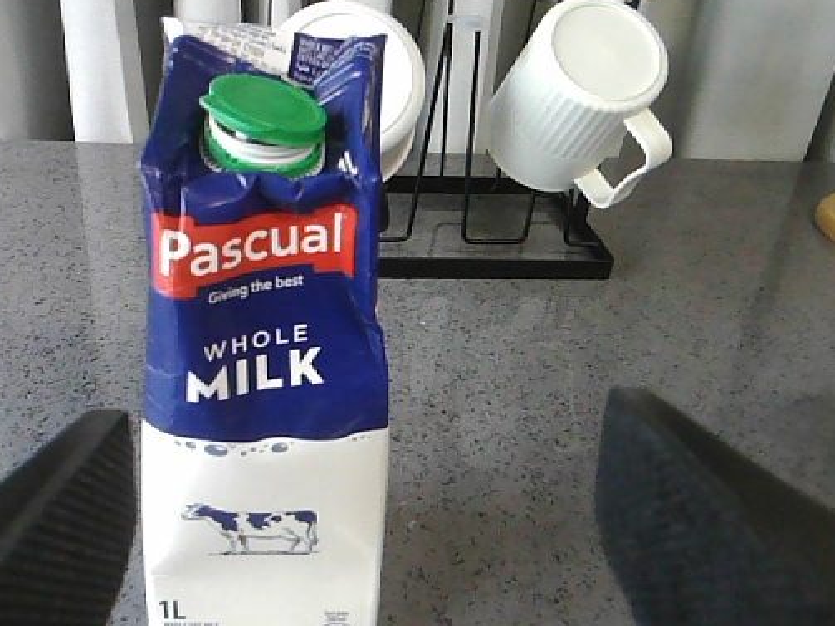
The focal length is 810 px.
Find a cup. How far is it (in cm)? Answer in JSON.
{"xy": [590, 70], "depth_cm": 43.3}
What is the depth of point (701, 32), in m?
0.681
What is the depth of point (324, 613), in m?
0.260
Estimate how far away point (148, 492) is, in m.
0.227
